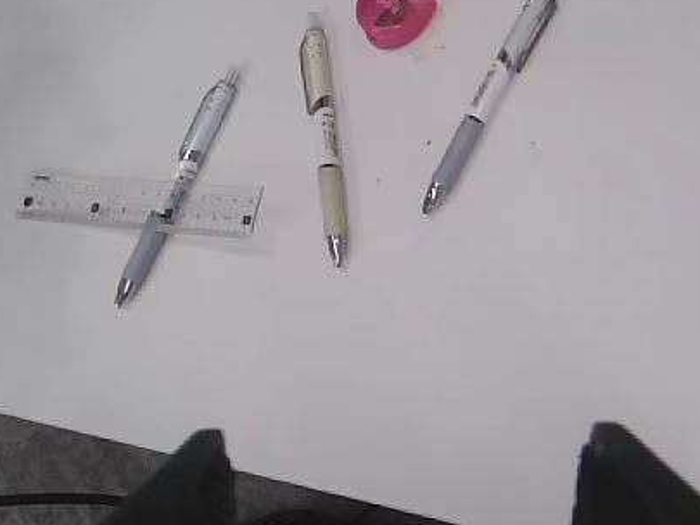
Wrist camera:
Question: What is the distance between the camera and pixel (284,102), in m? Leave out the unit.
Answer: 0.480

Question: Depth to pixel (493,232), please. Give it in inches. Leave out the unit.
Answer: 16.7

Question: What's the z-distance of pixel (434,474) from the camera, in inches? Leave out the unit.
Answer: 15.9

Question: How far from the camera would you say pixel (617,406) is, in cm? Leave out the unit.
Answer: 38.6

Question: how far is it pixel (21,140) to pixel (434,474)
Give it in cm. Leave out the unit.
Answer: 32.1

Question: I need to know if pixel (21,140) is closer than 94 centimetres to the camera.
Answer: yes

